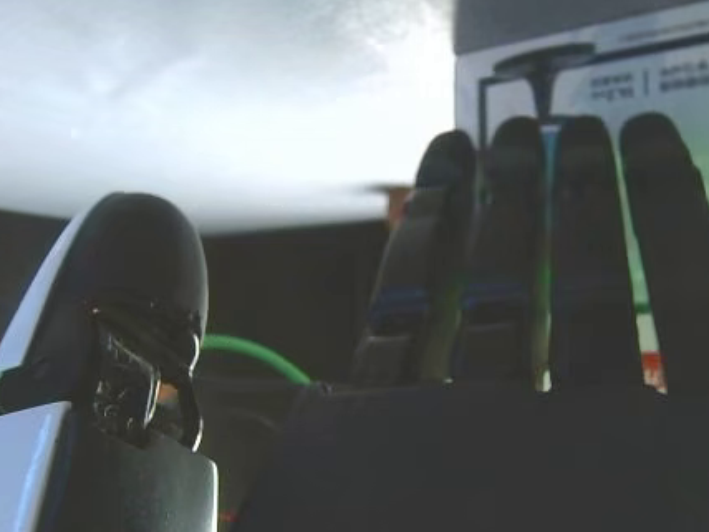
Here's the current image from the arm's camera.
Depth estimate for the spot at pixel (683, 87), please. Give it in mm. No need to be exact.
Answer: 161mm.
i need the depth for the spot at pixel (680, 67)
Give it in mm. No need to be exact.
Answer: 162mm.
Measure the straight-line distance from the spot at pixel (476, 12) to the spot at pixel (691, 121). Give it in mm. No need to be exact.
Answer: 84mm.
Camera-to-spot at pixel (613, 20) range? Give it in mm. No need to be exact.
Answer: 176mm.
